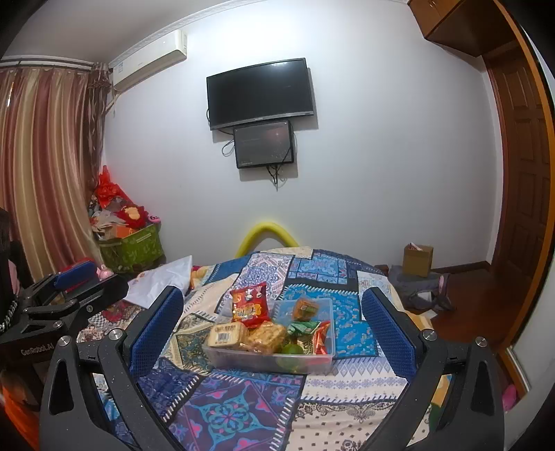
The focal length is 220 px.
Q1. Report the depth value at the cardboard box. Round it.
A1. 1.13m

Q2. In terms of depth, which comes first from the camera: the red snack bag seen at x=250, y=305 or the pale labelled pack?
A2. The pale labelled pack

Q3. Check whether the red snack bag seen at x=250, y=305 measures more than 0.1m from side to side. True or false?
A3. False

